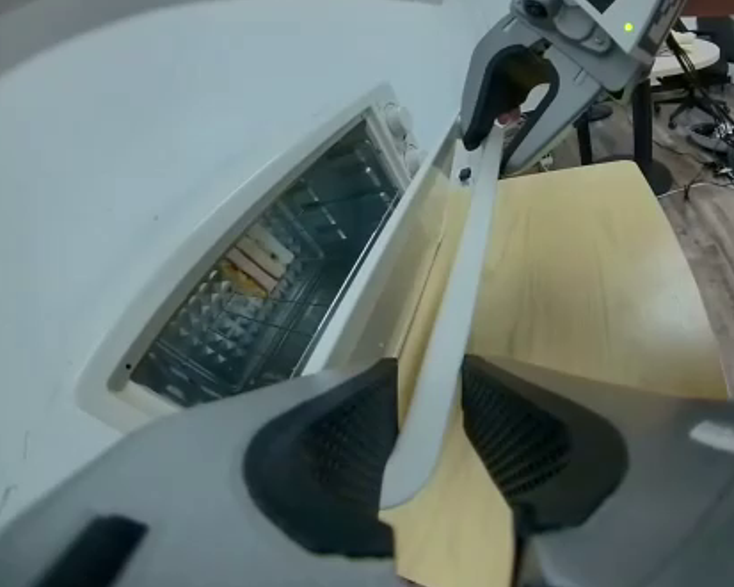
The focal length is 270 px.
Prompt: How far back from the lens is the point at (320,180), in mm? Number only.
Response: 391

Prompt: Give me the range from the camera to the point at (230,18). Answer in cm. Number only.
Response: 33.8

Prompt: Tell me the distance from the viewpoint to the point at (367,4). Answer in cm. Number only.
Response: 61.9

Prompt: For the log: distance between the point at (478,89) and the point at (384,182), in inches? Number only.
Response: 7.6

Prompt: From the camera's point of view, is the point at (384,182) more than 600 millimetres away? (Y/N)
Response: N

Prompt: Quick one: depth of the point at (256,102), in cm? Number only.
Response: 42.5

